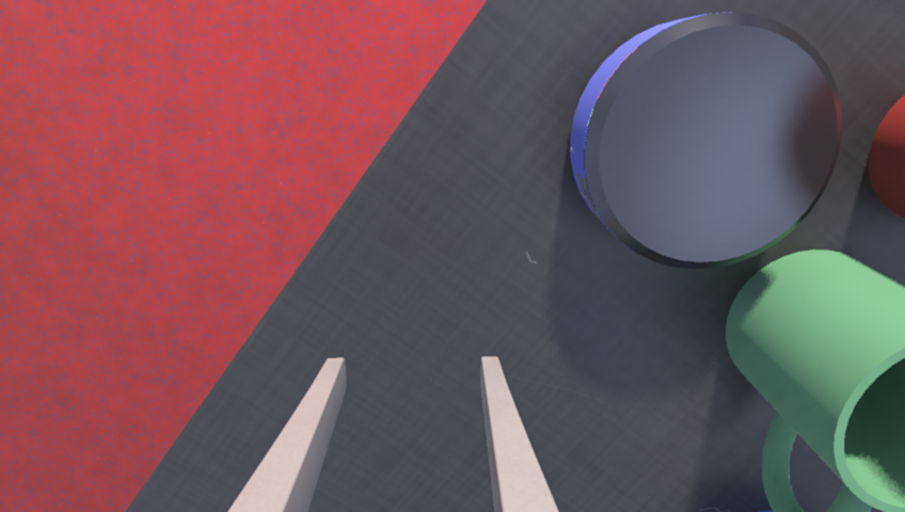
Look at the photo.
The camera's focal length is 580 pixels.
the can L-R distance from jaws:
right: 0.09 m
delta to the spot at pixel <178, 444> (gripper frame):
left: 0.11 m, then down: 0.08 m, then forward: 0.08 m
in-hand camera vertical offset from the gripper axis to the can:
up: 0.06 m
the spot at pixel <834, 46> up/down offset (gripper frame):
up: 0.09 m
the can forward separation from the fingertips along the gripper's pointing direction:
0.04 m
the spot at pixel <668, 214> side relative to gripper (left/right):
right
